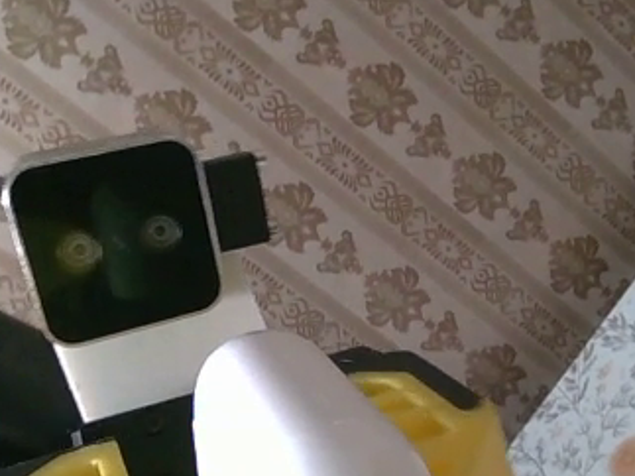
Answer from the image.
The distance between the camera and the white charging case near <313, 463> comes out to 8.0 cm.
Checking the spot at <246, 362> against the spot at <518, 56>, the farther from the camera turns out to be the spot at <518, 56>.
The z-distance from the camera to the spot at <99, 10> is 68.2 cm.
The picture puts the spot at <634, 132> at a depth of 78.7 cm.
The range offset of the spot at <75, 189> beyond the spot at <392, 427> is 8.0 cm.
